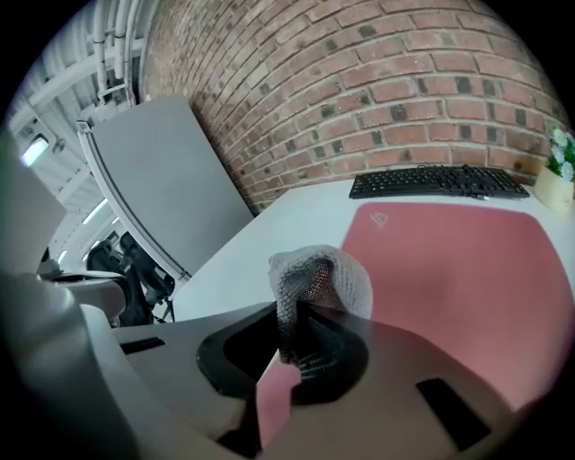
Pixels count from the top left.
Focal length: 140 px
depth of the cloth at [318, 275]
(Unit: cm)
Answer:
9.3 cm
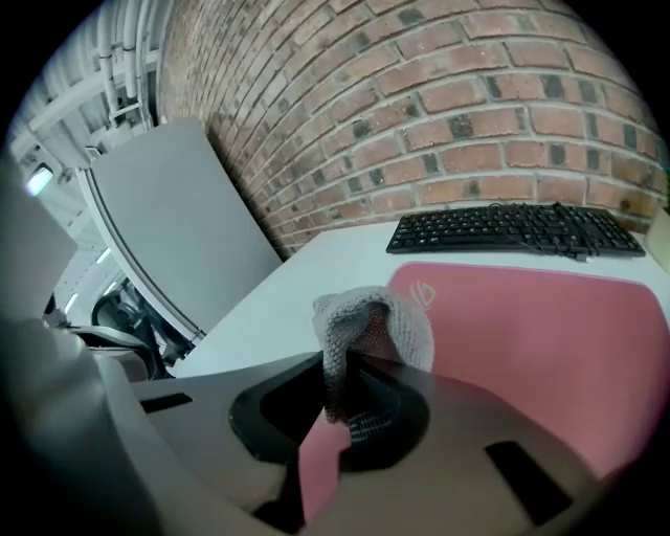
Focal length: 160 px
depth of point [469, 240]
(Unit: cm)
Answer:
17.6 cm
